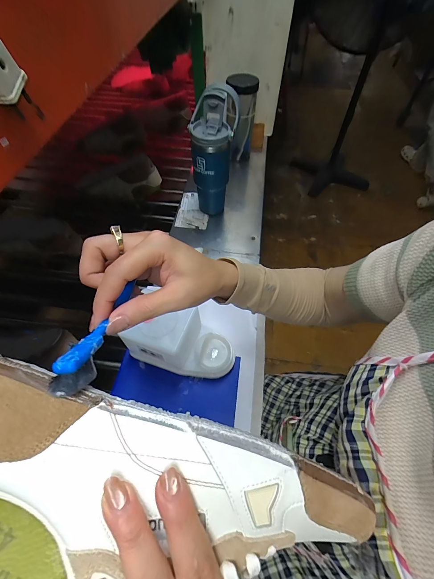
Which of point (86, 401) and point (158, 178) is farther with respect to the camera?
point (158, 178)

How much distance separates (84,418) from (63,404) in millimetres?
14

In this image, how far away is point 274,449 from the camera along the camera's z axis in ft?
0.505

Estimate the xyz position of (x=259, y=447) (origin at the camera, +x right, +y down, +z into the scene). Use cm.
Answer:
(2.4, 9.0, 15.2)

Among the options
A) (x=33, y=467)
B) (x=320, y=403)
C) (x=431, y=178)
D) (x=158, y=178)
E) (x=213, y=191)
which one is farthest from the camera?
(x=431, y=178)

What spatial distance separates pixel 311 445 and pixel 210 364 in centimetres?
19.5

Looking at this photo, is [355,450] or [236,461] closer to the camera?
[236,461]

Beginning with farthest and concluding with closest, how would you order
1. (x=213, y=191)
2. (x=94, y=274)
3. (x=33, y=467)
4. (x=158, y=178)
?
(x=158, y=178) > (x=213, y=191) > (x=94, y=274) > (x=33, y=467)

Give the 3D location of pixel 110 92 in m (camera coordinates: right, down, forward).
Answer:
(-0.546, -1.010, 1.365)

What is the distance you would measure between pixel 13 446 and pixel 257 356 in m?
0.411

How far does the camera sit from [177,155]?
3.401 ft

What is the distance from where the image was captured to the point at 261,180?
0.873 meters

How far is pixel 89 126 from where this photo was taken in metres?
1.171

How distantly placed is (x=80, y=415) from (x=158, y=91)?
1527 millimetres

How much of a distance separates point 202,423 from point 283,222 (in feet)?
6.123

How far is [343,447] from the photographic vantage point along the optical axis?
23.8 centimetres

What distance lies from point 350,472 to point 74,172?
1.178 m

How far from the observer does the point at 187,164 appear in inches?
37.91

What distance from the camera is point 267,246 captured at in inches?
71.15

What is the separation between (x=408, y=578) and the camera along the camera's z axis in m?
0.164

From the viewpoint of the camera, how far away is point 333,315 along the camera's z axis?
36.7cm

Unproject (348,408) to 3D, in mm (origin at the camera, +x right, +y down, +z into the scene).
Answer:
(125, 114, 253)

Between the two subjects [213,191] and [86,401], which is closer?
[86,401]
